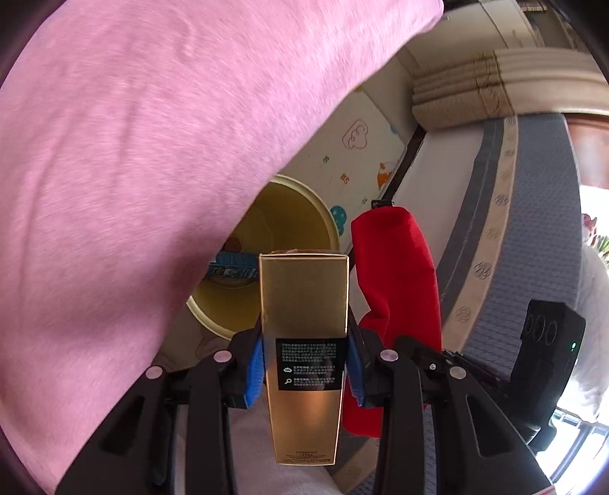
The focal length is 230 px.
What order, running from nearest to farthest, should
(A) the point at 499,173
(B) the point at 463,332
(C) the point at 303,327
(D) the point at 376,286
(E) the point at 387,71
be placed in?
(C) the point at 303,327 → (D) the point at 376,286 → (B) the point at 463,332 → (A) the point at 499,173 → (E) the point at 387,71

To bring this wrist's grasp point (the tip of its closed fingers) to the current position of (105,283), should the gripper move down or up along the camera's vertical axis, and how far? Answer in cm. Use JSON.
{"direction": "up", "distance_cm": 2.3}

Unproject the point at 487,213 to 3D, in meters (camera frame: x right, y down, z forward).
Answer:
(0.430, -0.096, 0.424)

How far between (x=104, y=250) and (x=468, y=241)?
58.5 cm

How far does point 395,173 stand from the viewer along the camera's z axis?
2.746 ft

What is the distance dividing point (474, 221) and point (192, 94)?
23.07 inches

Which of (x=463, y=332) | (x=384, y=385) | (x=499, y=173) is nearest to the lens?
(x=384, y=385)

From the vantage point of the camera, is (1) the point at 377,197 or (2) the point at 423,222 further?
(1) the point at 377,197

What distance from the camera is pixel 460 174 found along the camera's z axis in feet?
1.872

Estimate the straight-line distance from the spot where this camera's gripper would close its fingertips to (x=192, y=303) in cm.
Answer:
26.2

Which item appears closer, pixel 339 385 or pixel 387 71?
pixel 339 385

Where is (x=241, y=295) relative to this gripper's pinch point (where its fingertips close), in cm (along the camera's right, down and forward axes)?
(-15.8, 6.6, 42.4)

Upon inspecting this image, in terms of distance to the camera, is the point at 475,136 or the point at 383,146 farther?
the point at 383,146

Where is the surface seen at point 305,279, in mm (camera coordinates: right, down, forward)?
(0, 11, 99)

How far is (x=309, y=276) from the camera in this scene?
9.9 centimetres

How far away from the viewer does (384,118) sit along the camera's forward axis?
78.2cm

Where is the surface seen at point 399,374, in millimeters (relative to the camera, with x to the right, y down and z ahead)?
(32, 41, 68)

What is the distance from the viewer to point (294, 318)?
0.099 m

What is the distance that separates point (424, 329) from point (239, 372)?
149mm

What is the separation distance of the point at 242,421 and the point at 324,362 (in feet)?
1.235

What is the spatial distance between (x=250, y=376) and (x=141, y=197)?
0.080 meters

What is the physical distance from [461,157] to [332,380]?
2.612ft

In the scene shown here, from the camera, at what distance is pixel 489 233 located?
40.0 cm

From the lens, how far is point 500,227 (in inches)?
14.96

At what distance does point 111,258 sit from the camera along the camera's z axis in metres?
0.071

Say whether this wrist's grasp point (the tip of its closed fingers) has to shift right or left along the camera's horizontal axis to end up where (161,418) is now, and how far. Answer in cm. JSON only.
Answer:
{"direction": "left", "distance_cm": 4.5}

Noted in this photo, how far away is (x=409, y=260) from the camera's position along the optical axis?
183mm
